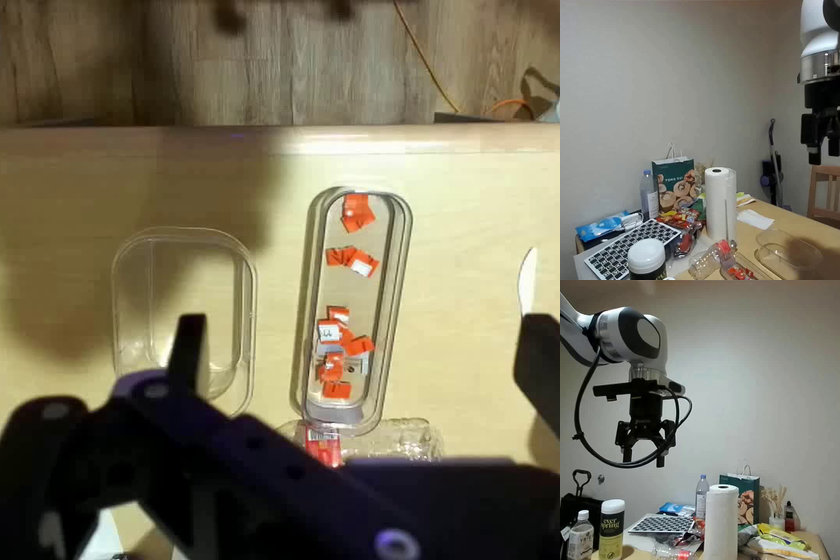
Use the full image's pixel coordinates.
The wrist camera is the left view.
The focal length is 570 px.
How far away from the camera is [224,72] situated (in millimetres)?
1243

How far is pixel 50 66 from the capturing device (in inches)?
48.14

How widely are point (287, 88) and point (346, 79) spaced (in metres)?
0.131

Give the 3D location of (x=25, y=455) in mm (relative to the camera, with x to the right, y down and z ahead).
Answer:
(-43, 30, 96)

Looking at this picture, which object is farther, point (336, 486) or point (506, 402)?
point (506, 402)

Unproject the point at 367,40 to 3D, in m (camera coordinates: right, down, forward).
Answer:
(0.188, -0.516, 1.239)

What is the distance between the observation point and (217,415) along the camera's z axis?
0.106 m

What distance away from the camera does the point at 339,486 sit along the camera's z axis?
0.264 ft

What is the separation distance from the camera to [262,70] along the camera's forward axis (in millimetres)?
1246

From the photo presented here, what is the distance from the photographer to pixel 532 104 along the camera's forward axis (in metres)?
1.297

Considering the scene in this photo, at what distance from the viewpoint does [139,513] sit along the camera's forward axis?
68.4 centimetres

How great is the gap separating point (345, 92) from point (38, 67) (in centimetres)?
67.3

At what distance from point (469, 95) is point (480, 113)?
4.8 centimetres

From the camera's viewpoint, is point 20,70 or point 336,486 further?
point 20,70

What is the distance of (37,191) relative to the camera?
0.553 metres

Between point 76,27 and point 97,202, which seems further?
point 76,27

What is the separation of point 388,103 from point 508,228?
0.783m
